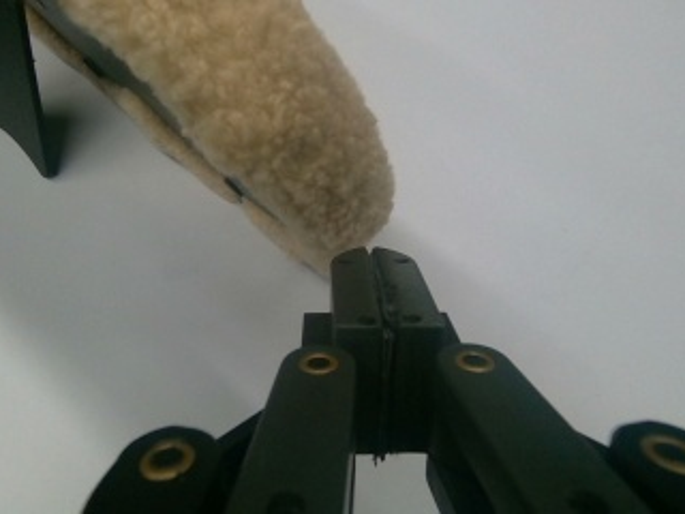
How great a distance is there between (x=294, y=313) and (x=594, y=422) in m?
0.12

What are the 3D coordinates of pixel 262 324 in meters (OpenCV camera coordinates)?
(-0.030, 0.025, 0.172)

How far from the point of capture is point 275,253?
186 mm

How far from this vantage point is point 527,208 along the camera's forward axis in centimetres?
20.9

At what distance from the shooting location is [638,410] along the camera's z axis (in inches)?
6.80

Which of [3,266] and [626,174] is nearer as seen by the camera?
[3,266]

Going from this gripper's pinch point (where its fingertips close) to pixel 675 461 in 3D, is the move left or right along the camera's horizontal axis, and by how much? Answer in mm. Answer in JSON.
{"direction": "right", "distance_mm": 35}

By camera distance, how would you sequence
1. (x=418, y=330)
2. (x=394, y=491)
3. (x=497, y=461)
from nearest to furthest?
1. (x=497, y=461)
2. (x=418, y=330)
3. (x=394, y=491)

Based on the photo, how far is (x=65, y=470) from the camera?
14.4 cm

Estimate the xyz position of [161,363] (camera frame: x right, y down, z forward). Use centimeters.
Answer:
(-6.4, 3.7, 16.2)

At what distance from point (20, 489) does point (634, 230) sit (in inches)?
10.02

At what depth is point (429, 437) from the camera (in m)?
0.08

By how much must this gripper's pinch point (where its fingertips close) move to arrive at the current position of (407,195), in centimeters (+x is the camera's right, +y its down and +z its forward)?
(2.3, -3.3, 9.3)

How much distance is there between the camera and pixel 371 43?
0.25 meters

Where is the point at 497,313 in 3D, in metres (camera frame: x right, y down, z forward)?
(0.061, 0.022, 0.184)

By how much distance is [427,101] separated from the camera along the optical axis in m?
0.23

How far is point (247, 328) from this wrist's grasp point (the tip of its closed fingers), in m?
0.07

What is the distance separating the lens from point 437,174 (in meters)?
0.21

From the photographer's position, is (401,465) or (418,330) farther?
(401,465)

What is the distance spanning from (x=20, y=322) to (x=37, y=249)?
3.0 cm

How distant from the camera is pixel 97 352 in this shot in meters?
0.16

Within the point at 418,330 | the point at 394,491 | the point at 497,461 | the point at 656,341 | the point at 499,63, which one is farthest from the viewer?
the point at 499,63

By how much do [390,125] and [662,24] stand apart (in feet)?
0.64

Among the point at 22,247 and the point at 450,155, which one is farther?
the point at 450,155

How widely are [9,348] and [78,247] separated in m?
0.04

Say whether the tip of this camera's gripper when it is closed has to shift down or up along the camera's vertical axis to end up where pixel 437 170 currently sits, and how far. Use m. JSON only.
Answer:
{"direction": "up", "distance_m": 0.046}

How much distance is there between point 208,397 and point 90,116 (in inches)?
5.54
